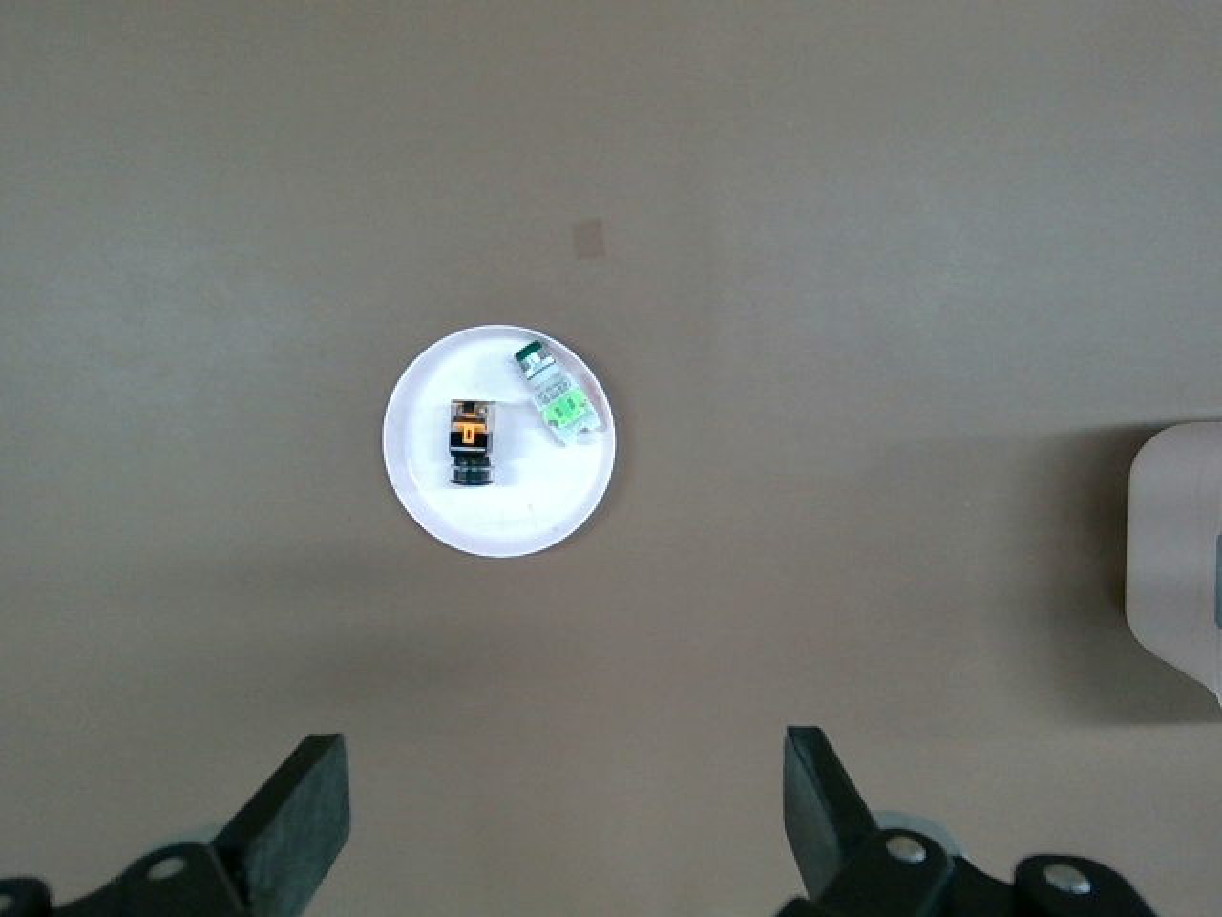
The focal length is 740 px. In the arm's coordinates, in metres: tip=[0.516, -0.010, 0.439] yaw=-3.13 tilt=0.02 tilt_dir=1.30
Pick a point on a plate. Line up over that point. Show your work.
Plate: pixel (548, 486)
Where the gripper would land: (607, 486)
Gap right in the picture ≈ -0.049 m
Gap up in the picture ≈ 0.000 m
Picture right, in the arm's axes = (cos(yaw), sin(yaw)) = (cos(-3.13), sin(-3.13)) = (-1.000, -0.012)
Picture up, in the arm's axes = (-sin(yaw), cos(yaw)) = (0.012, -1.000)
Move = gap right × picture right + gap up × picture up = -0.049 × (-1.000, -0.012) + 0.000 × (0.012, -1.000) = (0.049, 0.001) m
Target = tip + move = (0.516, -0.010) + (0.049, 0.001) = (0.565, -0.009) m
Distance to move = √(0.049² + 0.001²) = 0.049 m
Lined up to begin with (within 0.02 m)? 0.049 ≥ 0.02, so no
